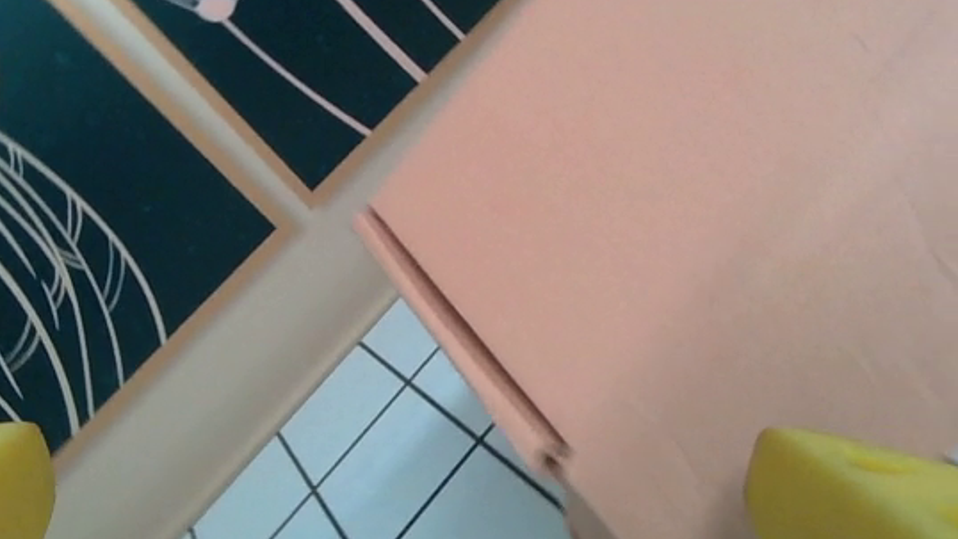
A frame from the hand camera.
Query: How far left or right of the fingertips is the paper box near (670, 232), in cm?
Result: 5.4 centimeters right.
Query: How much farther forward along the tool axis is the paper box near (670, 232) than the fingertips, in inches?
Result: About 2.1 inches.
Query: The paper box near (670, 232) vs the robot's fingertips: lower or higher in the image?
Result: Higher.
